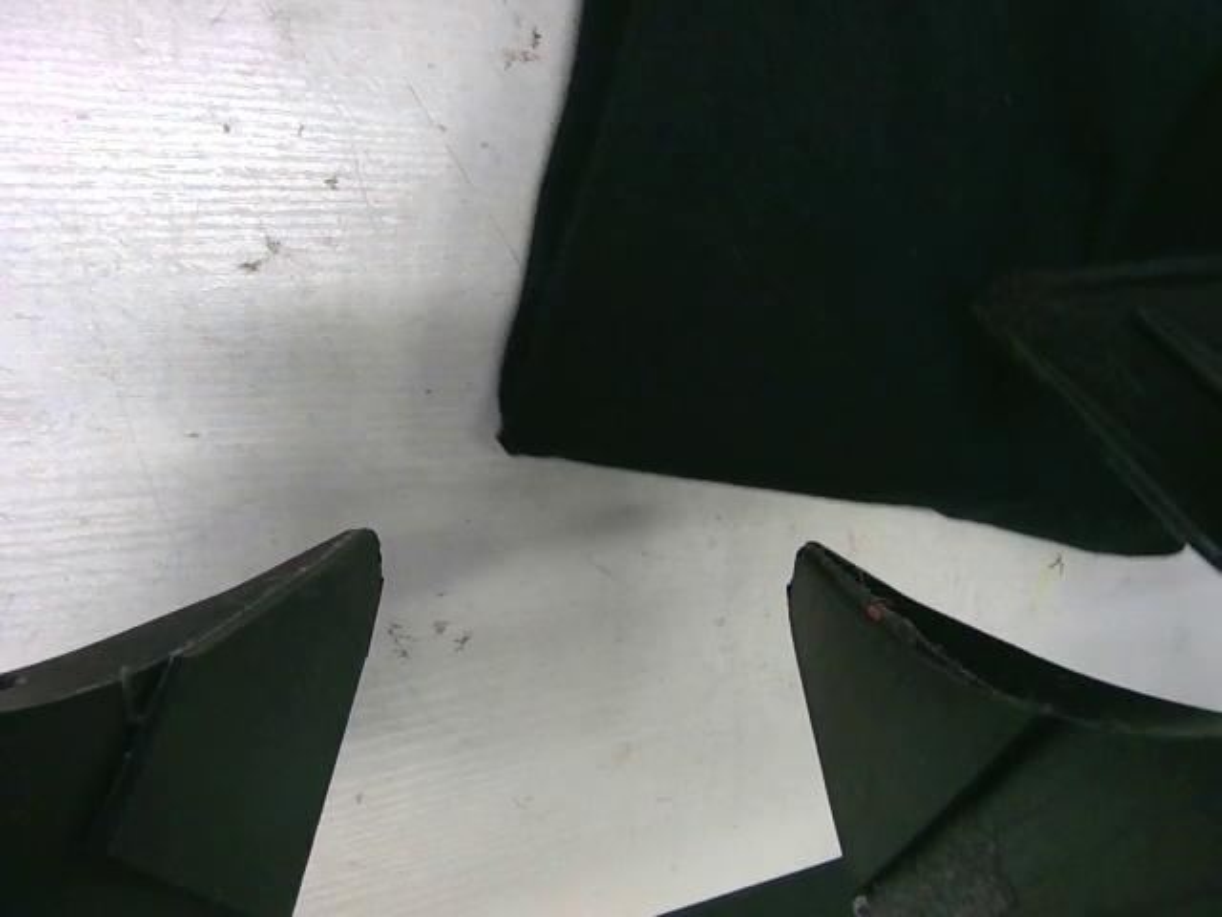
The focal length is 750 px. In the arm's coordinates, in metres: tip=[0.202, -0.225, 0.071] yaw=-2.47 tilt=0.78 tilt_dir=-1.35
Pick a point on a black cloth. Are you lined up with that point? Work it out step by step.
Black cloth: at (787, 195)
Going straight down, the gripper lands at: (507, 492)
Error right in the picture: about 0.077 m
Error up in the picture: about 0.079 m
Picture right, in the arm's axes = (cos(yaw), sin(yaw)) = (cos(-2.47), sin(-2.47)) = (-0.783, -0.622)
Picture up, in the arm's axes = (-sin(yaw), cos(yaw)) = (0.622, -0.783)
Move = error right * picture right + error up * picture up = 0.077 * (-0.783, -0.622) + 0.079 * (0.622, -0.783) = (-0.011, -0.110) m
Goal = tip + move = (0.202, -0.225) + (-0.011, -0.110) = (0.191, -0.335) m
Length of the move = sqrt((-0.011)^2 + (-0.110)^2) = 0.111 m
Lined up (within 0.02 m)? 0.111 >= 0.02, so no
